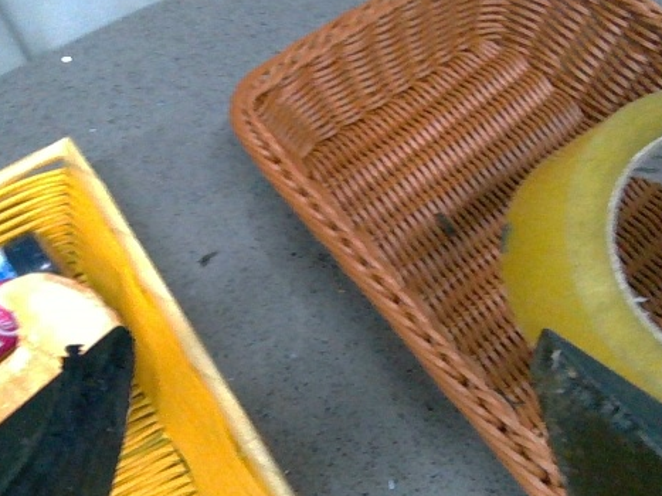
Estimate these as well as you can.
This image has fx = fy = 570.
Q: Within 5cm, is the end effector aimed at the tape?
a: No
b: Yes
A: a
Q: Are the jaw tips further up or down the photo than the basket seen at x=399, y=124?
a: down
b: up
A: a
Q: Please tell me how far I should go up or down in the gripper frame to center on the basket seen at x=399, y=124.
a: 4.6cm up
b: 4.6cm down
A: b
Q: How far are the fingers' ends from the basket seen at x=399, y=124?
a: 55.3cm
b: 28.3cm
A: b
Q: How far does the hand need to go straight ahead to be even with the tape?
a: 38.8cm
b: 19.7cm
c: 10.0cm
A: c
